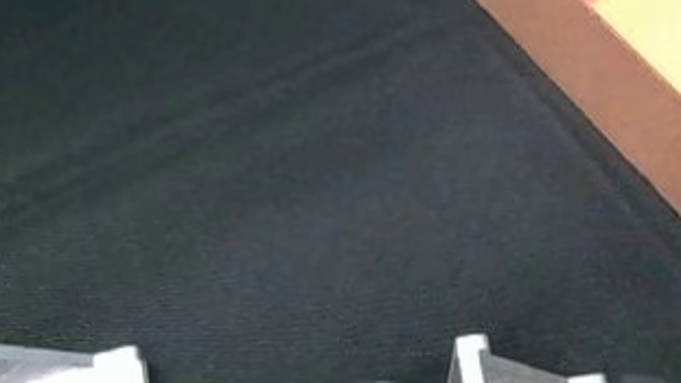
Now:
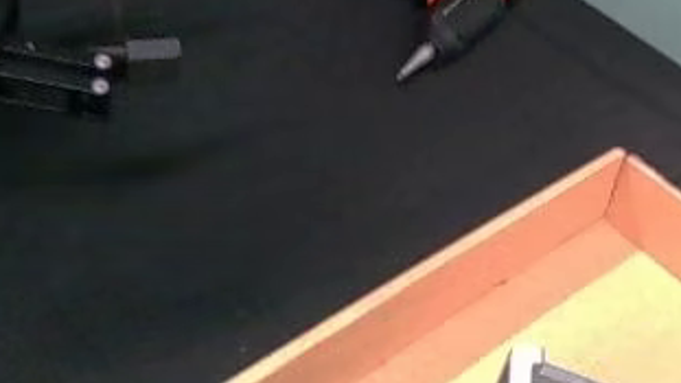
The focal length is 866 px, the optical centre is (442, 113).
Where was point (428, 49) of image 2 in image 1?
out of view
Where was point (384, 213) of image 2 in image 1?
out of view
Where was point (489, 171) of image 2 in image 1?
out of view
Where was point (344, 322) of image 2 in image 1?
out of view
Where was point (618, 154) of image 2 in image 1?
out of view
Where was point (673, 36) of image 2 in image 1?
out of view
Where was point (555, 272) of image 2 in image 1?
out of view
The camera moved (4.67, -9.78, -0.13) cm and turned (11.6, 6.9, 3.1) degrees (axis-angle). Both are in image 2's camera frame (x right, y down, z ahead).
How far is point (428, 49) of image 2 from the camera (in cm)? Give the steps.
In image 1: out of view, so can't triangulate
Estimated depth: about 46.1 cm
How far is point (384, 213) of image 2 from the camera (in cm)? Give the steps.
In image 1: out of view, so can't triangulate
Estimated depth: about 38.7 cm
